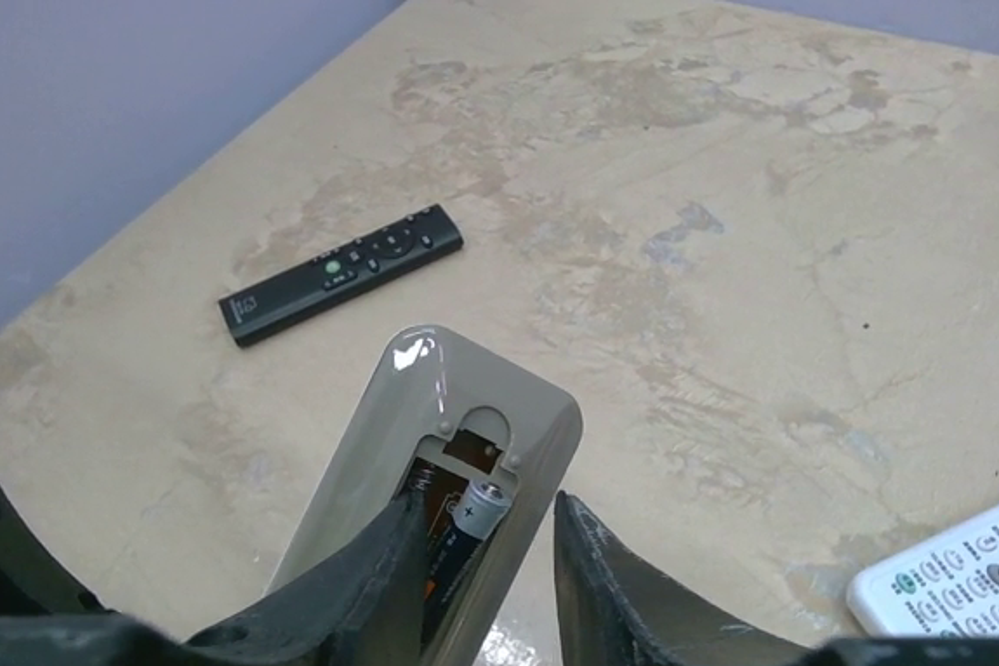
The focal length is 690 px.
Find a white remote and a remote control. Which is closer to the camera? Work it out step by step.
White remote: pixel (966, 581), depth ≈ 26.7 cm
Remote control: pixel (341, 273), depth ≈ 41.0 cm
Depths: 26.7 < 41.0
Closer: white remote
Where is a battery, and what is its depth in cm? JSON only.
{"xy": [485, 503], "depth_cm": 15.3}
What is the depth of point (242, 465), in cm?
36.3
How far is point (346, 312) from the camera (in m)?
0.414
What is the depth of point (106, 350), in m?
0.420
